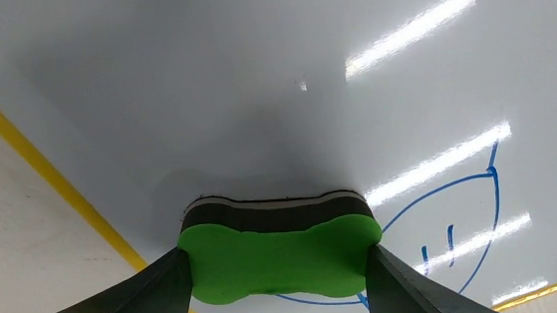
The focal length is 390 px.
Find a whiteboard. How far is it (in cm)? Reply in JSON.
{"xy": [436, 95], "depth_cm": 12.6}
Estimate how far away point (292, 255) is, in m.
0.14
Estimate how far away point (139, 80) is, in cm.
11.2
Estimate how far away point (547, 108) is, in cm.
13.3
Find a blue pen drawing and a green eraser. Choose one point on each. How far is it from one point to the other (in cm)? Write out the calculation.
Blue pen drawing: at (490, 174), depth ≈ 14.8 cm
Green eraser: at (293, 245), depth ≈ 13.8 cm
Gap in the image plane ≈ 8.0 cm
Depth gap = 14.8 - 13.8 = 1.0 cm
Distance = √(gap in the image plane² + depth gap²) = √(8.0² + 1.0²) = 8.1 cm
